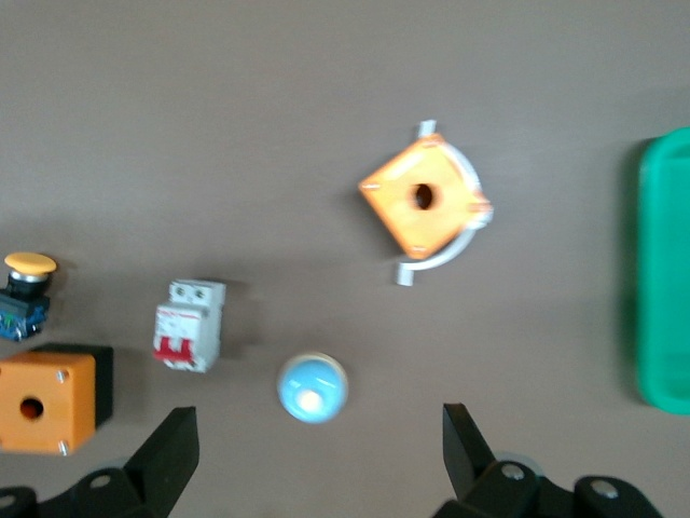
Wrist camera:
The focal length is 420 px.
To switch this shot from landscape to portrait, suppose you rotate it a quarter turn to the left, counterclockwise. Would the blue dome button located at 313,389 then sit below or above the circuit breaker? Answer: Above.
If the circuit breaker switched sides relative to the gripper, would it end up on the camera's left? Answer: No.
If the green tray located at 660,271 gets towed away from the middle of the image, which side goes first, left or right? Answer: Right.
